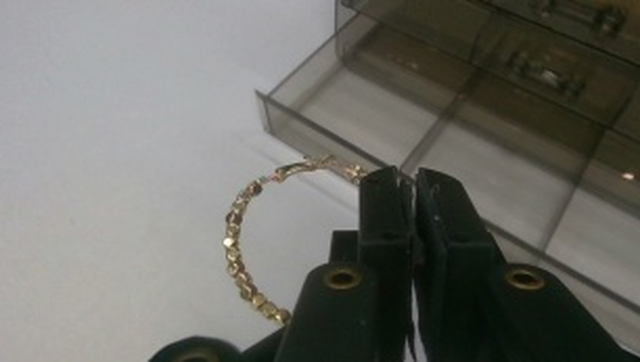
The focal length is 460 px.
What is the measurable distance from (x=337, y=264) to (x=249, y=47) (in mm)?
241

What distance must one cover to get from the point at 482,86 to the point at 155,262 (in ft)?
0.647

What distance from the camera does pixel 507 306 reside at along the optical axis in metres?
0.063

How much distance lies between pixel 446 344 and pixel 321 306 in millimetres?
26

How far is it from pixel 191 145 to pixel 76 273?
0.265 ft

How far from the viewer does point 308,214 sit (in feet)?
0.720

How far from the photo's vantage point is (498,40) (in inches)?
7.95

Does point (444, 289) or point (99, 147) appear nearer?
point (444, 289)

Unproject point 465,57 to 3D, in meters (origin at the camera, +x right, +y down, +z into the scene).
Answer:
(0.072, -0.061, 0.220)

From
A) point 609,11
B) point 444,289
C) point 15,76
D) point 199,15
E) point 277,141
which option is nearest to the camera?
point 444,289

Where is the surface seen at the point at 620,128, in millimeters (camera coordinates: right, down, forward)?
(133, -23, 190)

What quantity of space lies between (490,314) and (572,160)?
0.643ft

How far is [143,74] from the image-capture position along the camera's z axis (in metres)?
0.279

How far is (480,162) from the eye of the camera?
0.233 metres

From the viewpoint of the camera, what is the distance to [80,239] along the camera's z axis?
216 millimetres

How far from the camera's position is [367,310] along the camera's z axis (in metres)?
0.064

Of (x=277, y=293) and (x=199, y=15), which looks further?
(x=199, y=15)

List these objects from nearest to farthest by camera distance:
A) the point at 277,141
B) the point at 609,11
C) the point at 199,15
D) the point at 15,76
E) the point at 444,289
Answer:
the point at 444,289 → the point at 609,11 → the point at 277,141 → the point at 15,76 → the point at 199,15

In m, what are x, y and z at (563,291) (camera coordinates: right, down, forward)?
(0.037, 0.017, 0.065)

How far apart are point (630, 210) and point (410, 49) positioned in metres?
0.153

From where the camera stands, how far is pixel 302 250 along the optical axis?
209 mm

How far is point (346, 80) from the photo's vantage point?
0.270m

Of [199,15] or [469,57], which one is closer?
[469,57]
